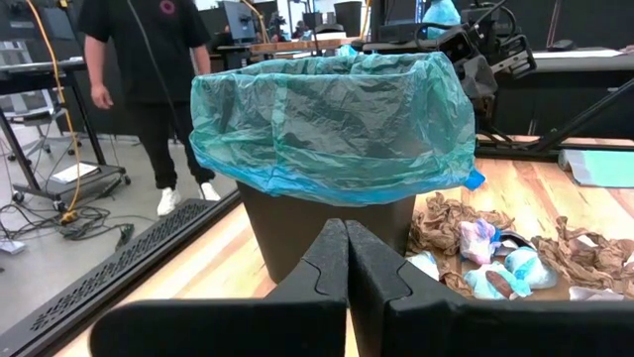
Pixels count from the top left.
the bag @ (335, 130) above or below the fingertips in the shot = above
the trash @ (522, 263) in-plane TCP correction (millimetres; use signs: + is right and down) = [207, 144]
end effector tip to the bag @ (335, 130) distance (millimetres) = 114
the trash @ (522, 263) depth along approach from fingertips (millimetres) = 195
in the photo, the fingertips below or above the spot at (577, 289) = above
